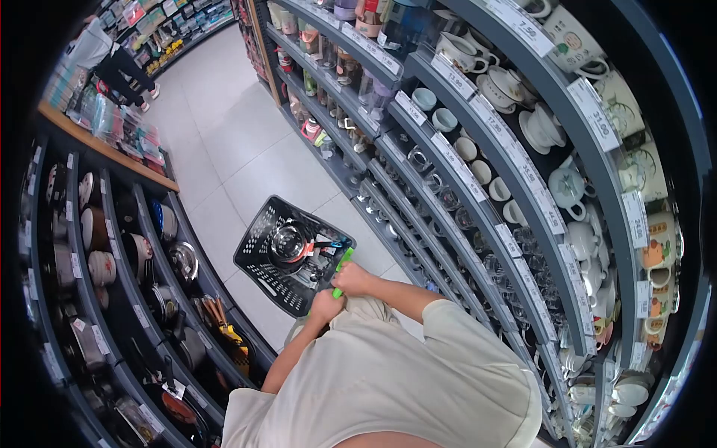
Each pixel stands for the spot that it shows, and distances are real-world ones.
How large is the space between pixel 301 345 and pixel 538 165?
2.174 feet

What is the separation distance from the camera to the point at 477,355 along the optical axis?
0.232 m

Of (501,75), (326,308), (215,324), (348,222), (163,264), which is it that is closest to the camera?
(501,75)

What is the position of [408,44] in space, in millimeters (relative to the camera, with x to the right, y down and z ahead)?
(103, -472, 446)

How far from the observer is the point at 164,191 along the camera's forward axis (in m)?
1.139

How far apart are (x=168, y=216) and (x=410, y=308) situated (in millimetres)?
1592

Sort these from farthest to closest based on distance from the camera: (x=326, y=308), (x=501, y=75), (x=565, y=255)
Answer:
(x=326, y=308) → (x=565, y=255) → (x=501, y=75)

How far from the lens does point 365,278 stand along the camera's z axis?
582 millimetres

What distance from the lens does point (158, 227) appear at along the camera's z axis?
0.934m

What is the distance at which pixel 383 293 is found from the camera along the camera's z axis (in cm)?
53.7

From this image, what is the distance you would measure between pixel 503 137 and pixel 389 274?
4.447 ft

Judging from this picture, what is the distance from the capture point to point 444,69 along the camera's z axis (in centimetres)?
32.4

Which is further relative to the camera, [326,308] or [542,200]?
[326,308]

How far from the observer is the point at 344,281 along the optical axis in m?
0.583

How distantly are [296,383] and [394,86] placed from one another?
2.038 ft

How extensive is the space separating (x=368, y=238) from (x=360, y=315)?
1011mm

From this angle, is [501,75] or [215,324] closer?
[501,75]

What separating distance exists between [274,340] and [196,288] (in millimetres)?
639

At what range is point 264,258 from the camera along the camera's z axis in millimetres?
1235

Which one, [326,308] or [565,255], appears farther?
[326,308]

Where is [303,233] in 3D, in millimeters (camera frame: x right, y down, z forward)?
(-361, 34, 1226)

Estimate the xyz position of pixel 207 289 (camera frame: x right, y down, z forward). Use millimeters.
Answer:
(-1038, 403, 1163)

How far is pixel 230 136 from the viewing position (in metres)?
1.445
